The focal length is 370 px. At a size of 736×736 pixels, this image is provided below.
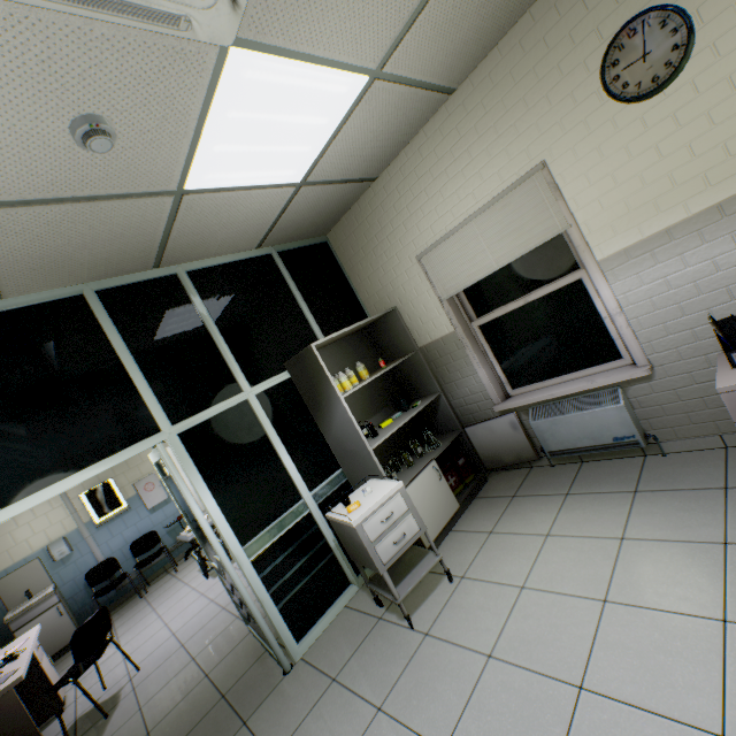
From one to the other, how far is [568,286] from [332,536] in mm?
2958

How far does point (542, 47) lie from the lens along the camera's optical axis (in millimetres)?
2461

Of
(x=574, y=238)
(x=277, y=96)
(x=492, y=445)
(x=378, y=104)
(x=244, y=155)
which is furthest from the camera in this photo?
(x=492, y=445)

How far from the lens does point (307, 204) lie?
338 centimetres

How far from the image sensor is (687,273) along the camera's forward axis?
2.42 meters

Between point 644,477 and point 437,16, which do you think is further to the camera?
point 644,477

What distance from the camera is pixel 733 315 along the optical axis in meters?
2.27

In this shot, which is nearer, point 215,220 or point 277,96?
point 277,96

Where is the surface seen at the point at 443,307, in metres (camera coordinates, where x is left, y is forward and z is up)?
(-0.75, 3.68, 0.60)

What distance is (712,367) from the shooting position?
252 cm

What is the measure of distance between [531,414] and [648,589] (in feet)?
5.50

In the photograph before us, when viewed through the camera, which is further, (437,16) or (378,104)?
(378,104)

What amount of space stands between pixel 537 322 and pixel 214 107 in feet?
9.39

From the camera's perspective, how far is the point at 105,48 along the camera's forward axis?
54.1 inches

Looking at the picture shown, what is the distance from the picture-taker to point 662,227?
2412 millimetres

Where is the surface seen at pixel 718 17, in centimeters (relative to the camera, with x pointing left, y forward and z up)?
(-186, 195, 186)

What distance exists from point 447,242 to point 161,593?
6.91m

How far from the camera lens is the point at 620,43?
2.18 m

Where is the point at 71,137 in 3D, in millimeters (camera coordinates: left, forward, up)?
(1310, 1628, 1020)

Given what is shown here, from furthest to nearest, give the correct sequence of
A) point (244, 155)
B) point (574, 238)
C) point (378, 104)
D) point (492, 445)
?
point (492, 445) → point (574, 238) → point (378, 104) → point (244, 155)

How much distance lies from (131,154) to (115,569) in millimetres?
7432

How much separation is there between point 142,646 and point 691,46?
7348mm

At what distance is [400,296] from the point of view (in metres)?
4.03
